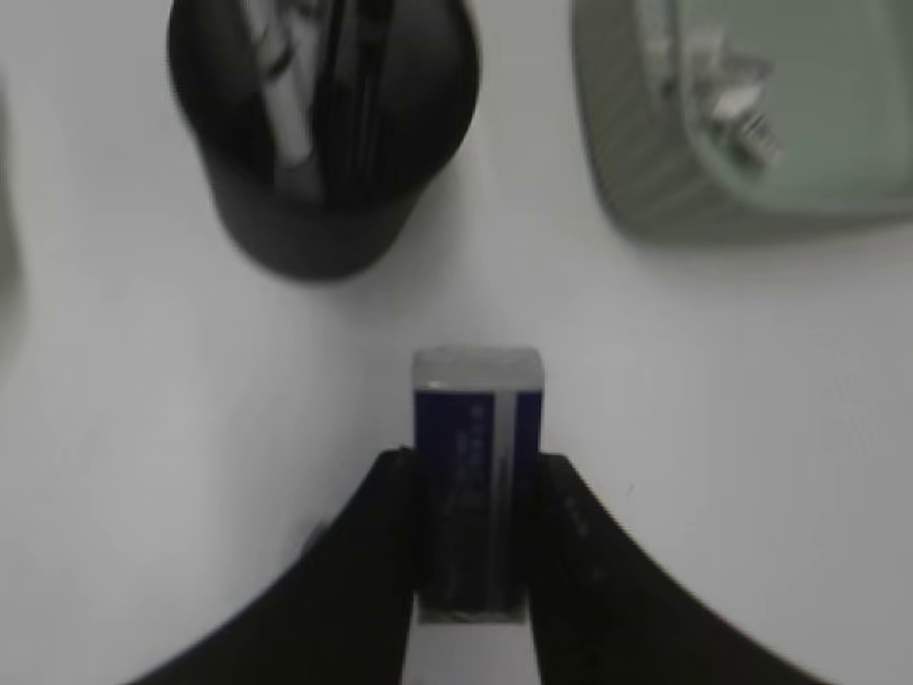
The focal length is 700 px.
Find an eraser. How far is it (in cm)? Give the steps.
Location: (477, 480)
Edge pixels: (478, 347), (478, 621)
Size in the image = 621 − 347 = 274 px
Actual size ≈ 4.8 cm
Depth = focal length × actual size / size in the image = 700 × 4.8 / 274 = 12.3 cm
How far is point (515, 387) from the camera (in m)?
0.111
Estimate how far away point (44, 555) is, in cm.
24.9
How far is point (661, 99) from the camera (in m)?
0.244
